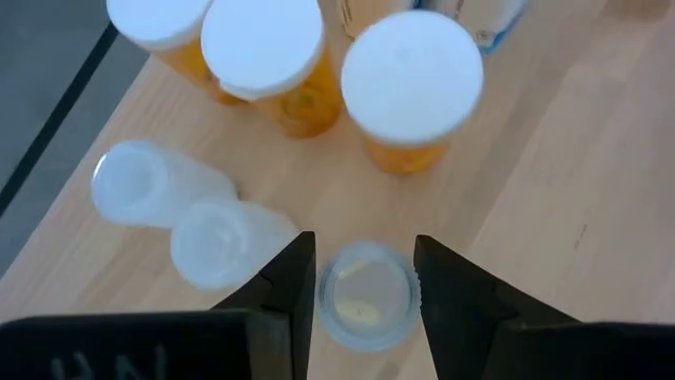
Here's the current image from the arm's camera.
Can you tell how far pixel (x=208, y=291) is from the camera? In cm, please. Just the number.
=> 17.6
pixel (x=480, y=334) vs pixel (x=63, y=216), which is further away
=> pixel (x=63, y=216)
Range to pixel (x=232, y=244)? In cm, please. Just the number.
=> 12.5
